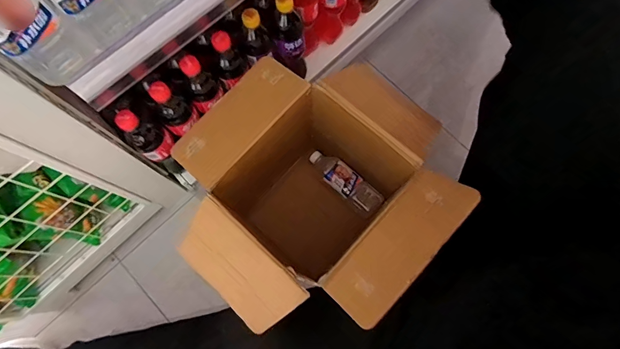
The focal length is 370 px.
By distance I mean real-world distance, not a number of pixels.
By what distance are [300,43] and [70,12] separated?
41.8 cm

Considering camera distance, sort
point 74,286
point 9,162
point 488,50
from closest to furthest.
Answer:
point 9,162 < point 74,286 < point 488,50

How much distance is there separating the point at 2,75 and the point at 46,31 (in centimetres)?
7.1

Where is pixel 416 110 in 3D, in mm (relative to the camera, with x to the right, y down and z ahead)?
(189, -112, 652)

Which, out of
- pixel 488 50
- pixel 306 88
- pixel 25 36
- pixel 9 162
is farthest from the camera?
pixel 488 50

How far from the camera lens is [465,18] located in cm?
96.9

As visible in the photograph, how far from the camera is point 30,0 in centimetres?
31.9

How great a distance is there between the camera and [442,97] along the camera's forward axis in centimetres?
103.0

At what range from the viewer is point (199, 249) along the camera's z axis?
61.6 centimetres

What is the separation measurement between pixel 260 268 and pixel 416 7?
831 millimetres

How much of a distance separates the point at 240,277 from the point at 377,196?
39.9 cm

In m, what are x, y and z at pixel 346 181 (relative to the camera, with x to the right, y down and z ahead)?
(0.086, 0.016, 0.863)

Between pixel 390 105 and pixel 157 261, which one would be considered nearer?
pixel 390 105

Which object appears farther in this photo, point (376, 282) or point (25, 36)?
point (376, 282)

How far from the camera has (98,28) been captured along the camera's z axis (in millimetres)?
395

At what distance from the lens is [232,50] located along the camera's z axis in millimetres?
673

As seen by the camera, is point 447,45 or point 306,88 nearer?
point 306,88

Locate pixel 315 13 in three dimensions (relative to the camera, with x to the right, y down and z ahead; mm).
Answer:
(11, -328, 753)

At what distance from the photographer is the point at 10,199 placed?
614 mm

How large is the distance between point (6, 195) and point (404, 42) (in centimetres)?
96.3

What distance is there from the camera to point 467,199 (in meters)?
0.512

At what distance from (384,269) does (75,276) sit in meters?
0.731

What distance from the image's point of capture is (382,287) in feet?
1.609
